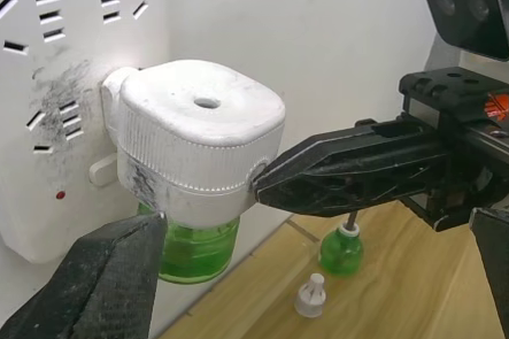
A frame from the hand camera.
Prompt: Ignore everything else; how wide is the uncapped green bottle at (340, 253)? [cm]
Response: About 4.0 cm.

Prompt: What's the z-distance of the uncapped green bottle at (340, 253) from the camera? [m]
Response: About 0.432 m.

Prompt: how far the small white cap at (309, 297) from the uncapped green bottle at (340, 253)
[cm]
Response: About 5.9 cm.

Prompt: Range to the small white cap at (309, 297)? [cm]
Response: About 39.4 cm.

